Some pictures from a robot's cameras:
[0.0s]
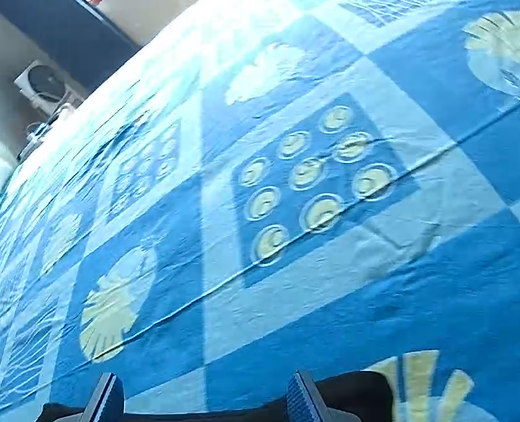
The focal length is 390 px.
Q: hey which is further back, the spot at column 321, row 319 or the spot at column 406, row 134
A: the spot at column 406, row 134
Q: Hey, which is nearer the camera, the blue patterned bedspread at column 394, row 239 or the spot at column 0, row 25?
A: the blue patterned bedspread at column 394, row 239
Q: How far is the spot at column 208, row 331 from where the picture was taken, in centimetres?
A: 27.9 centimeters
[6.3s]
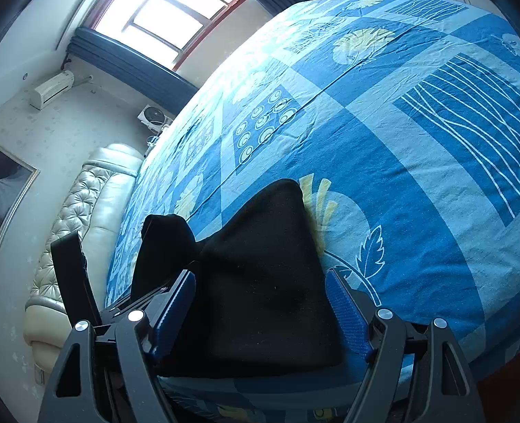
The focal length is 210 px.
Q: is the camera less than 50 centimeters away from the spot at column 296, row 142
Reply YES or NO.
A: YES
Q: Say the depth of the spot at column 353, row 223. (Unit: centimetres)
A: 15.5 centimeters
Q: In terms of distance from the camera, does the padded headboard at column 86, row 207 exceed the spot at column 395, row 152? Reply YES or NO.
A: YES
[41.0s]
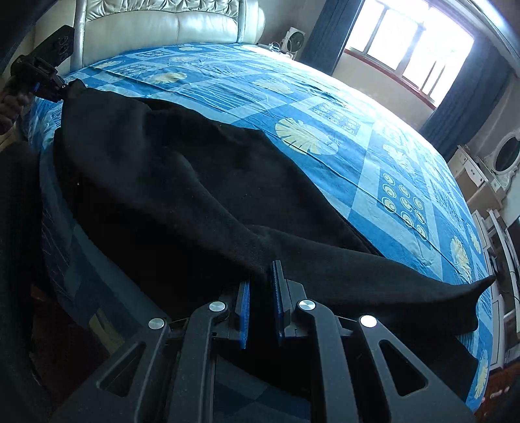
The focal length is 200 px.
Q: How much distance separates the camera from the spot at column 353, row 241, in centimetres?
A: 18.7 centimeters
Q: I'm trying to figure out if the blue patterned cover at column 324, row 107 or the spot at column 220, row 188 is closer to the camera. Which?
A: the spot at column 220, row 188
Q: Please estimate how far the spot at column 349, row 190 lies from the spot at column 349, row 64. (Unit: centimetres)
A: 302.8 centimeters
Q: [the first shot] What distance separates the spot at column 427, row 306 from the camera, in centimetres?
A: 19.3 centimeters
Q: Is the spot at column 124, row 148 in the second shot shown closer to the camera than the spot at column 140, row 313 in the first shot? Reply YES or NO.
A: NO
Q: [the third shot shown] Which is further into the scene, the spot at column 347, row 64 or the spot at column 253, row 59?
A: the spot at column 347, row 64
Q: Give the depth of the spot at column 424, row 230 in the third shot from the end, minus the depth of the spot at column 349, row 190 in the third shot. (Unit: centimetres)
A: -5.2 centimeters
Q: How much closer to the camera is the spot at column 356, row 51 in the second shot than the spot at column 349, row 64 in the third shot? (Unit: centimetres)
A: 181.5 centimeters
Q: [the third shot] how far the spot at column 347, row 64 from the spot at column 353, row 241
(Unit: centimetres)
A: 314.2 centimeters
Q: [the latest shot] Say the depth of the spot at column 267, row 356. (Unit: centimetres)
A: 10.7 centimeters
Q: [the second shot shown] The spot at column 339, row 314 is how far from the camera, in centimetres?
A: 9.0 centimeters
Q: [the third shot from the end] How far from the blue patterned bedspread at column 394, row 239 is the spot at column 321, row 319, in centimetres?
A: 6.7 centimeters
